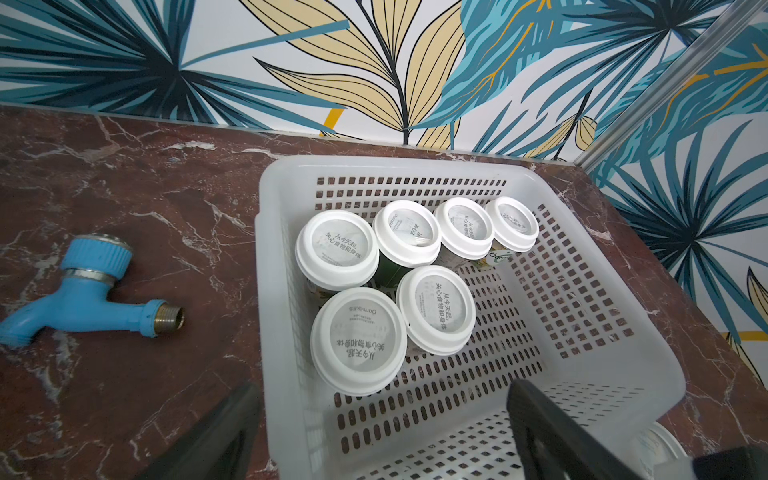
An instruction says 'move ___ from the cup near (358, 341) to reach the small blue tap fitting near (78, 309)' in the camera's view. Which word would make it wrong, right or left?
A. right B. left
A.

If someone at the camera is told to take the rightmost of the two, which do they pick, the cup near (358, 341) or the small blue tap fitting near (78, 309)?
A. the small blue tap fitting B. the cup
B.

